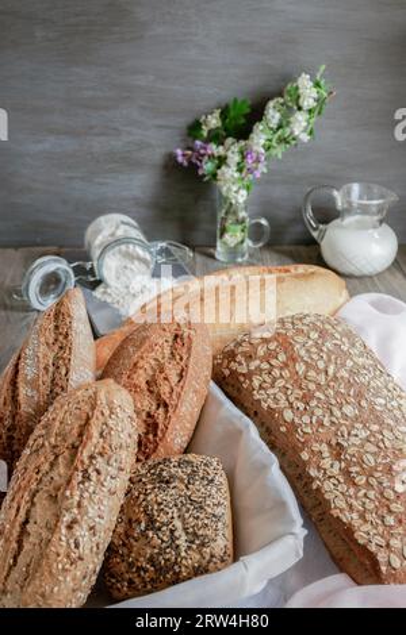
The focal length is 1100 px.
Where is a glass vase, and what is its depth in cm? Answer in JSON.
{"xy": [236, 230], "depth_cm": 163.5}
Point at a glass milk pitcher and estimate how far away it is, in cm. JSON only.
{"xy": [355, 229], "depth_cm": 160.9}
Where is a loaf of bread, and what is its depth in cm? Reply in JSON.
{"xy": [240, 297], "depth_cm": 134.7}
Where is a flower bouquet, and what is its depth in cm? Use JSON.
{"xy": [249, 153], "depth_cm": 157.1}
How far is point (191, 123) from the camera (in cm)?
162.4
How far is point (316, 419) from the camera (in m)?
1.112
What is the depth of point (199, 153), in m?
1.604
